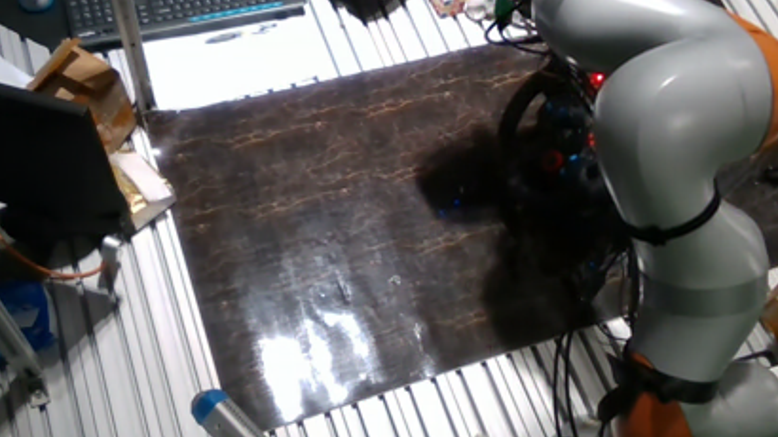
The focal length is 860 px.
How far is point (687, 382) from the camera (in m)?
0.931
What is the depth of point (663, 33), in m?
0.924
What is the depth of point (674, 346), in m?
0.932
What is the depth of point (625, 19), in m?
0.937
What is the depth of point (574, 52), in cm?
98.1
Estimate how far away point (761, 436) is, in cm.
97.1
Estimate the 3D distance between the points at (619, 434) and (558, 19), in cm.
47.7
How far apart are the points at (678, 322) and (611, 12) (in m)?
0.343
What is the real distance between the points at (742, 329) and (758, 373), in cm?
12.3
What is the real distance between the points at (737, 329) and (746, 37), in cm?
30.4
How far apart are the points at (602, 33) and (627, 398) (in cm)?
40.9
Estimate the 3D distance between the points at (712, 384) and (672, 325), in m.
0.078
